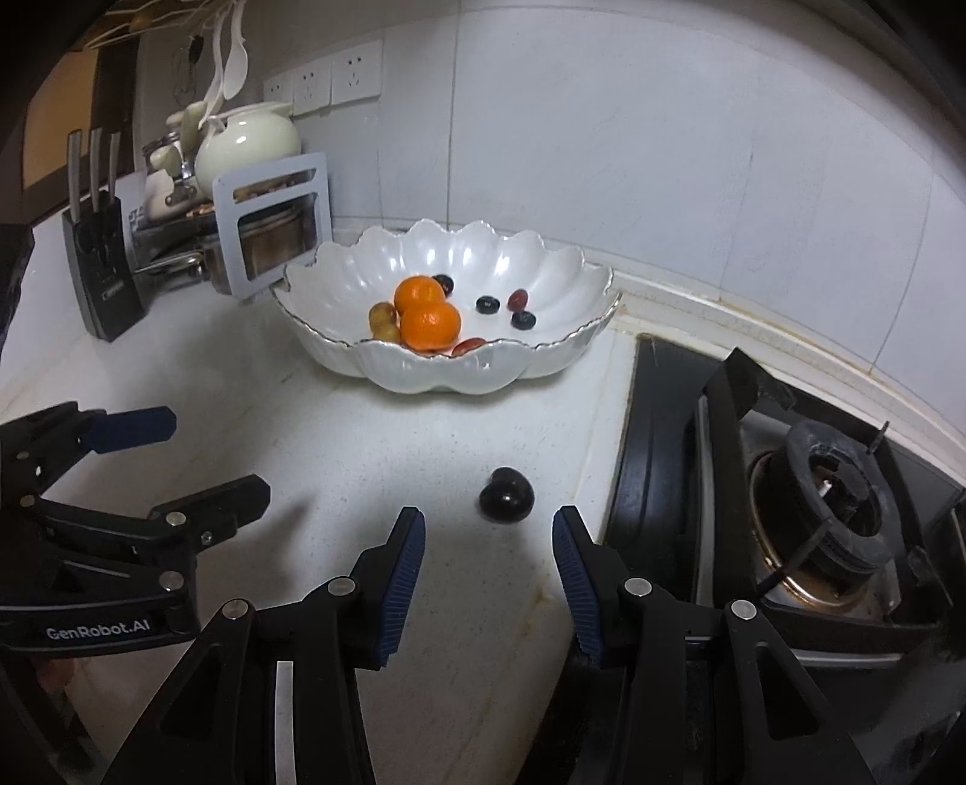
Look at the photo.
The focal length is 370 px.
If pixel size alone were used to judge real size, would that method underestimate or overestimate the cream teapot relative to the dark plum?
underestimate
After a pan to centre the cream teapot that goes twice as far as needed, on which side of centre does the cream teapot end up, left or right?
right
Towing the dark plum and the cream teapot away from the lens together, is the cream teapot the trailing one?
no
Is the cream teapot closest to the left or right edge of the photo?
left
